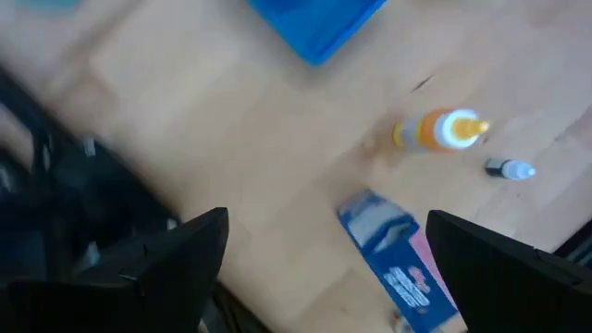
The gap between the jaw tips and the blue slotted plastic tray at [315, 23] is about 241 millimetres.
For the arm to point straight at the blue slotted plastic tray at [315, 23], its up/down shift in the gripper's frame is 90 millimetres up.
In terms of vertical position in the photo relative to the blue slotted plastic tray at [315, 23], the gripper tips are further down.
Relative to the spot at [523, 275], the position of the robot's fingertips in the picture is higher.
